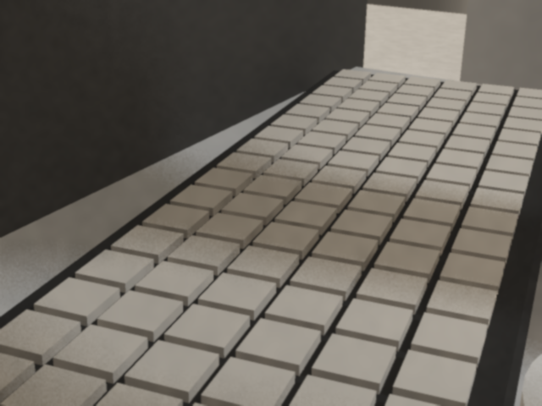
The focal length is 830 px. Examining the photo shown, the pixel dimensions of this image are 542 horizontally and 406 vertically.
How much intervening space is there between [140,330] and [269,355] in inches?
1.34

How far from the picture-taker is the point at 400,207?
0.282 metres

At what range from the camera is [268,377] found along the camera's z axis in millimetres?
186

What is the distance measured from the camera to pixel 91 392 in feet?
0.591

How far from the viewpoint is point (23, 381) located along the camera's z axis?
188 millimetres

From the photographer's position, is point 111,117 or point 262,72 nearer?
point 111,117

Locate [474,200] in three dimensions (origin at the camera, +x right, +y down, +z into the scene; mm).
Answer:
(70, -1, 284)

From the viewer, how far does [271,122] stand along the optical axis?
375mm

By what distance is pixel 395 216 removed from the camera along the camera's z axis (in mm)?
276

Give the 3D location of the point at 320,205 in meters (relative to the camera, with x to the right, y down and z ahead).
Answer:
(0.017, 0.001, 0.278)

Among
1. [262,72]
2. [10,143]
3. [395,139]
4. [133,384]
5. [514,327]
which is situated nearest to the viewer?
[133,384]

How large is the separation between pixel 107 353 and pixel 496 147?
202mm

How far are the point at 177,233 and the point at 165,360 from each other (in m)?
0.070

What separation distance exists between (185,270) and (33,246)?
3.04 inches

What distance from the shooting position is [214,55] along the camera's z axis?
1.270ft

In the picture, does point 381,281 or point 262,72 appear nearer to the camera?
point 381,281

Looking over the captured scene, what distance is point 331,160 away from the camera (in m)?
0.320

